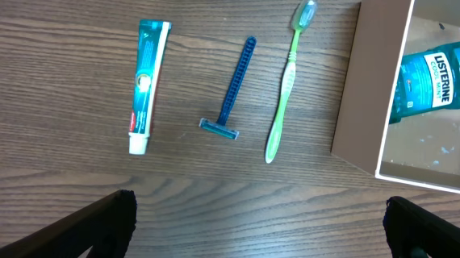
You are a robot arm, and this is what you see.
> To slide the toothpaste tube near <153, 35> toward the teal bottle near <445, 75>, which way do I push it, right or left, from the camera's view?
Right.
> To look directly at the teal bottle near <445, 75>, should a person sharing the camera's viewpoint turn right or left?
Right.
